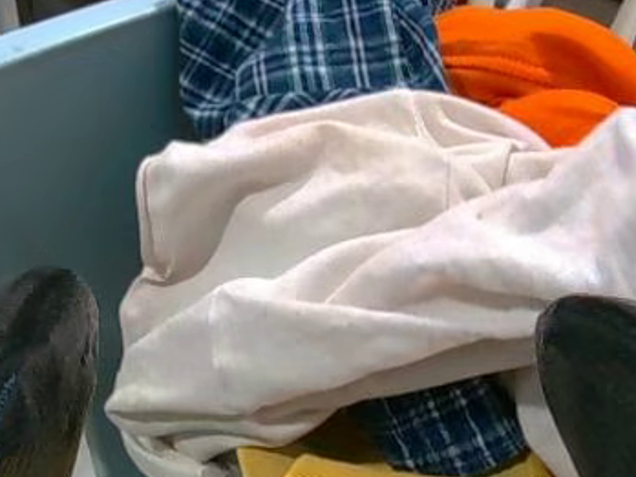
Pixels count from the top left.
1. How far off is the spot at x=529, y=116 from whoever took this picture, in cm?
28.3 centimetres
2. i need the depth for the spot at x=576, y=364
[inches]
3.8 inches
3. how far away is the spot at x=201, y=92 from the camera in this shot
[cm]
35.2 centimetres
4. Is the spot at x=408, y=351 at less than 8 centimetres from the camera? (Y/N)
N
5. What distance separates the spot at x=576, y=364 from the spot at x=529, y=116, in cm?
20.2 centimetres
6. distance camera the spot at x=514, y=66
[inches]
13.1 inches
